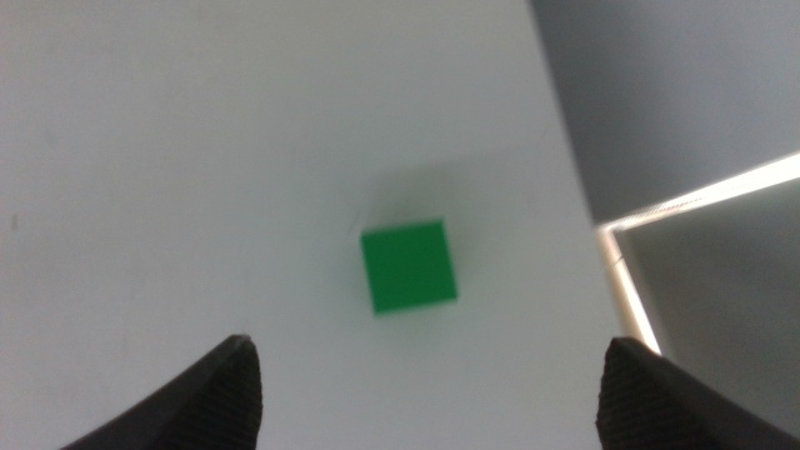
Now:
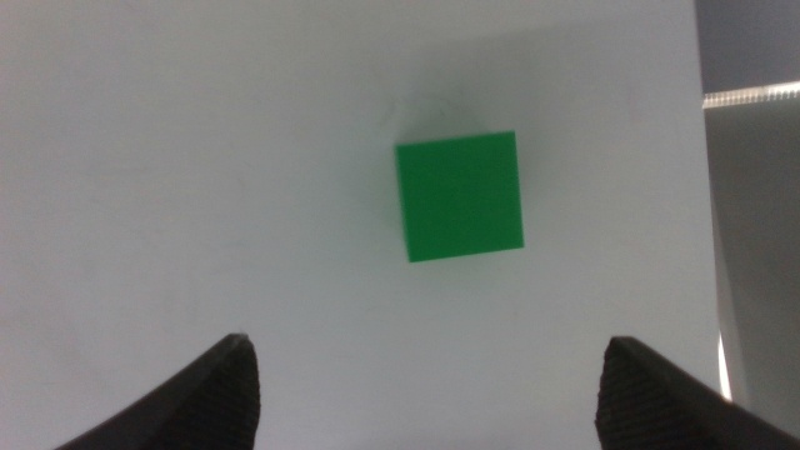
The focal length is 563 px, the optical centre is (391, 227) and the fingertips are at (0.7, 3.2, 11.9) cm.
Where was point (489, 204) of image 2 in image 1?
[429, 269]
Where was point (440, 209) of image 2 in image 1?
[395, 274]
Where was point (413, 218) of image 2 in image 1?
[375, 281]
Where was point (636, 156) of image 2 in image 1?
[541, 241]
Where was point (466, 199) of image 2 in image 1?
[413, 266]
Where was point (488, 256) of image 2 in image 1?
[434, 311]
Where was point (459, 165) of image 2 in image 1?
[405, 244]
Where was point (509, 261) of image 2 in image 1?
[451, 315]
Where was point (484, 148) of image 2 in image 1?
[424, 233]
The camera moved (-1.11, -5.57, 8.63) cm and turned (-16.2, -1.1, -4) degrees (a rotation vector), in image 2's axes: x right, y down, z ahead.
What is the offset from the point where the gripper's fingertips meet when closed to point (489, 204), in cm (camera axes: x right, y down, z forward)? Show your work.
Match in image 1: (429, 269)
Lens distortion: small
With the camera's turn undone = (429, 269) rotated by (16.2, 1.1, 4) degrees = (443, 111)
Disparity in y = 111 - 204 = -93 px
Pixels from centre = 111 - 227 = -116 px
Depth = (focal length * move down - pixels from centre * move ahead) / disparity = (563 * (-5.57) - (-116) * 8.63) / (-93) = (-3135.91 - (-1001.08)) / (-93) = -2134.83 / (-93) = 23.0 cm
Right of the camera = (x - centre x) * depth / focal length = (489 - 391) * 23.0 / 563 = 4.0 cm
Down from the camera = (y - centre y) * depth / focal length = (204 - 227) * 23.0 / 563 = -0.9 cm
From the fingertips = (right, down, depth) - fingertips = (4.0, -0.9, 23.0) - (0.7, 3.2, 11.9) = (3.3, -4.1, 11.1) cm
Between the fingers? no
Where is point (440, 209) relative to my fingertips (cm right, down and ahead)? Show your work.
Match in image 1: (395, 274)
Lens distortion: small
With the camera's turn undone = (395, 274) rotated by (16.2, 1.1, 4) degrees = (408, 114)
Disparity in y = 114 - 209 = -95 px
Pixels from centre = 114 - 227 = -113 px
Depth = (focal length * move down - pixels from centre * move ahead) / disparity = (563 * (-5.57) - (-113) * 8.63) / (-95) = (-3135.91 - (-975.19)) / (-95) = -2160.72 / (-95) = 22.7 cm
Right of the camera = (x - centre x) * depth / focal length = (440 - 391) * 22.7 / 563 = 2.0 cm
Down from the camera = (y - centre y) * depth / focal length = (209 - 227) * 22.7 / 563 = -0.7 cm
From the fingertips = (right, down, depth) - fingertips = (2.0, -0.7, 22.7) - (0.7, 3.2, 11.9) = (1.3, -3.9, 10.8) cm
Between the fingers? no
